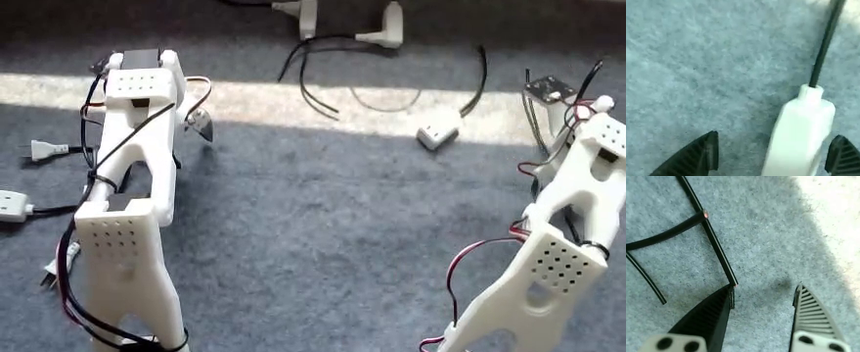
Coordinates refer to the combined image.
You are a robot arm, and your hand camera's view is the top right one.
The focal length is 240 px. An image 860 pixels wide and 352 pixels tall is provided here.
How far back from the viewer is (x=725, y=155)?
0.142 metres

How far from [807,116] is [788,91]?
2.0cm

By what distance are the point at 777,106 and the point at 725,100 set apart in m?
0.029

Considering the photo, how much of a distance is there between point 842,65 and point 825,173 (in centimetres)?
7.0

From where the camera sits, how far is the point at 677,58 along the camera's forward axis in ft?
0.389

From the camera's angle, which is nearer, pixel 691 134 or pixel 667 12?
pixel 667 12

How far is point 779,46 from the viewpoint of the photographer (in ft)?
0.393

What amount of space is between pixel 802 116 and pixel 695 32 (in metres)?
0.065

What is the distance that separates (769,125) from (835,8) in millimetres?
68

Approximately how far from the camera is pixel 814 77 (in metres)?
0.118

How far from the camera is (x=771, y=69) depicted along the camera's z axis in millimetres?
124

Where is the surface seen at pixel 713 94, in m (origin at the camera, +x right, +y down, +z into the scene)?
(-0.016, 0.003, 0.127)

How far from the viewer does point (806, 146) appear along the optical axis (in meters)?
0.113

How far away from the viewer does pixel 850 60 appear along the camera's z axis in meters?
0.124

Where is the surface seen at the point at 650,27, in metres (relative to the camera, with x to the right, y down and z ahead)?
(-0.044, -0.028, 0.113)

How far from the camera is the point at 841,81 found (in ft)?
0.420

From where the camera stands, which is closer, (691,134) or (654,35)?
(654,35)

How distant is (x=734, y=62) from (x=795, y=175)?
6.3cm

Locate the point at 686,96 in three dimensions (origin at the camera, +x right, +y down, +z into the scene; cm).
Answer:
(-3.0, 0.5, 12.6)

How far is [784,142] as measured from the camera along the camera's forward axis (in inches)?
4.61

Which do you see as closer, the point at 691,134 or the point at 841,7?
the point at 841,7
